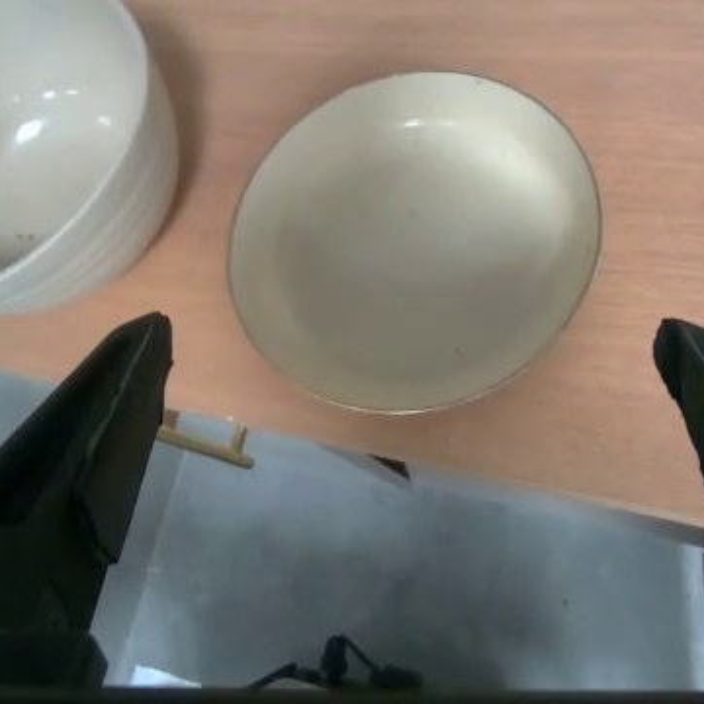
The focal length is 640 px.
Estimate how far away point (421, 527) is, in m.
1.005
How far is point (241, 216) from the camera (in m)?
0.293
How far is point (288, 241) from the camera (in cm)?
31.1
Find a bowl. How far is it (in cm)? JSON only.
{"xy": [415, 241], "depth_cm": 29.4}
